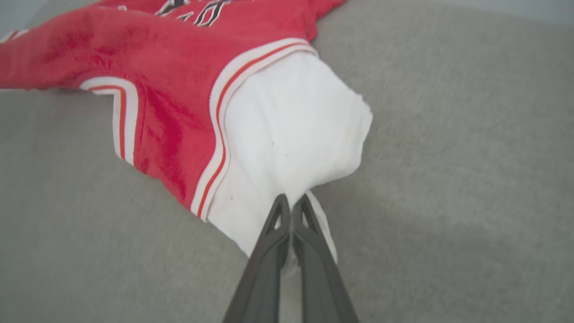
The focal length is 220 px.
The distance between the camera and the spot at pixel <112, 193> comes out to 19.7 centimeters.
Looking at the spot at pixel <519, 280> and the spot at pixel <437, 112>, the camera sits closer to the spot at pixel <519, 280>.
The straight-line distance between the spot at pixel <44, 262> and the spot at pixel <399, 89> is 36.2 centimeters.
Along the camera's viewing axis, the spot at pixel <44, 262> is 20.0 centimeters out.
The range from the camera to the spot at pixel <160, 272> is 16.9 centimeters.
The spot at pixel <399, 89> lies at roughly 18.6 centimeters from the camera.
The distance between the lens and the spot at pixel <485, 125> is 16.4 centimeters.
